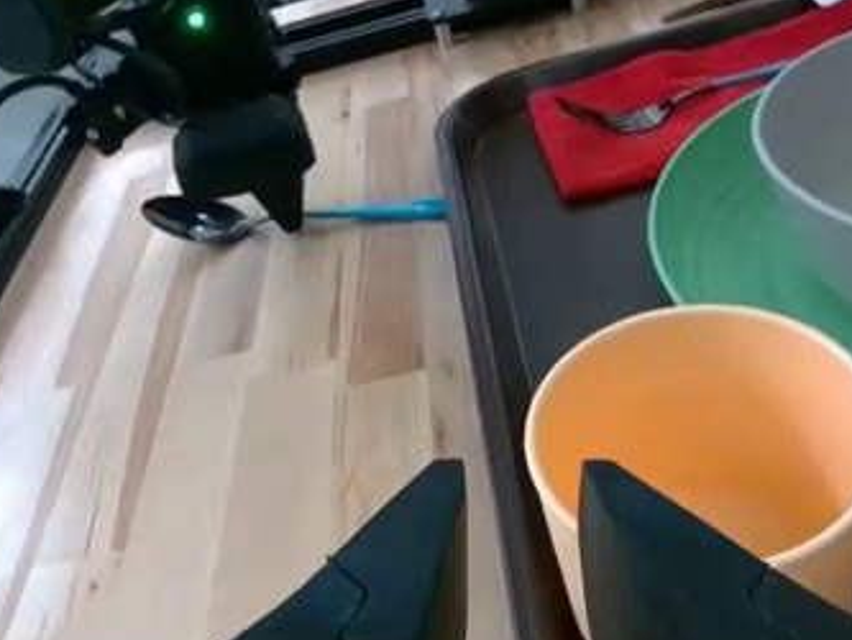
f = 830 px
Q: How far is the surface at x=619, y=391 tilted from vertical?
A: 9 degrees
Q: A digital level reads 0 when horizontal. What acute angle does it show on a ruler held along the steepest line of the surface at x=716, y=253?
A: 34 degrees
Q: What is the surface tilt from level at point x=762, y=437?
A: 84 degrees
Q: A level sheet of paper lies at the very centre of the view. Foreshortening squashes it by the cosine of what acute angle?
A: 52 degrees
